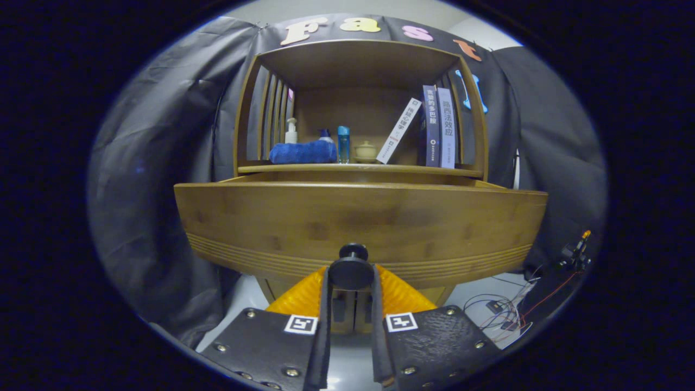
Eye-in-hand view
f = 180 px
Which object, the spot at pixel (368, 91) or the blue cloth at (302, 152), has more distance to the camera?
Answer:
The spot at pixel (368, 91)
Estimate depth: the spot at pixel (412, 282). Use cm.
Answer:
16.3 cm
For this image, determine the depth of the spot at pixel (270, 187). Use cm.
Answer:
15.1 cm
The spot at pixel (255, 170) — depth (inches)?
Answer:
13.0 in
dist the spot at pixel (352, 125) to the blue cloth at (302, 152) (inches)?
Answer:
12.2 in
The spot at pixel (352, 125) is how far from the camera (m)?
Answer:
0.614 m
